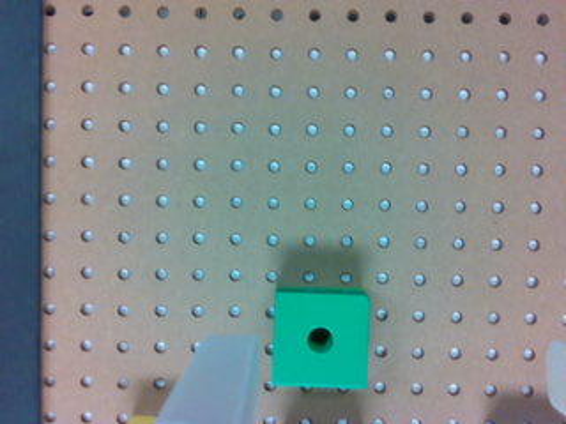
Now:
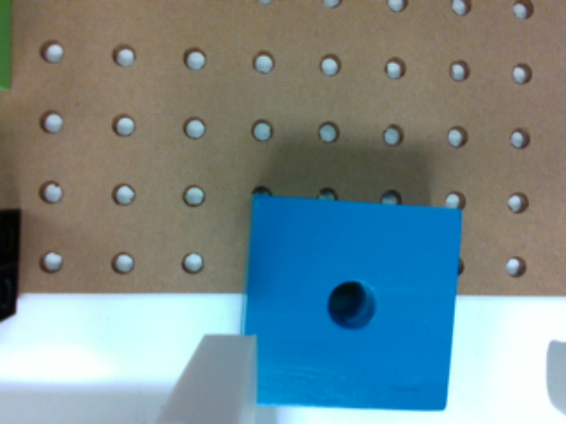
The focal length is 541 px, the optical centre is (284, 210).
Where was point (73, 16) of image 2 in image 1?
[392, 334]
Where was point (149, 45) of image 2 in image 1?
[431, 347]
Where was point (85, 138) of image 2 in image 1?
[398, 396]
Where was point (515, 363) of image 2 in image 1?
out of view
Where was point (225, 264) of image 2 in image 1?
out of view
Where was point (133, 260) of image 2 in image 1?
out of view
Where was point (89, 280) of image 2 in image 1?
out of view
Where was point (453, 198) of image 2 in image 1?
out of view
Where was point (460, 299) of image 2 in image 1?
out of view
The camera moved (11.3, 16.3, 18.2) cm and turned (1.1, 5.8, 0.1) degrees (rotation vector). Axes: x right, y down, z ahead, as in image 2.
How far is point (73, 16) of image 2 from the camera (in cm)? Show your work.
In image 1: (392, 334)
Lens distortion: small
With the camera's turn undone = (392, 334) rotated by (-1.1, -5.8, -0.1) degrees = (337, 343)
Disparity in y = 343 − 16 = 327 px
Pixels from centre = 343 − 210 = 133 px
Depth = (focal length × move down − pixels from centre × move ahead) ÷ disparity = (541 × 16.3 − 133 × 18.2) ÷ 327 = (8818.3 − 2420.6) ÷ 327 = 6397.7 ÷ 327 = 19.6 cm
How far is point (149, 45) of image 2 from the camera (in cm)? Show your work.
In image 1: (431, 347)
Lens distortion: small
With the camera's turn undone = (431, 347) rotated by (-1.1, -5.8, -0.1) degrees = (374, 355)
Disparity in y = 355 − 45 = 310 px
Pixels from centre = 355 − 210 = 145 px
Depth = (focal length × move down − pixels from centre × move ahead) ÷ disparity = (541 × 16.3 − 145 × 18.2) ÷ 310 = (8818.3 − 2639) ÷ 310 = 6179.3 ÷ 310 = 19.9 cm
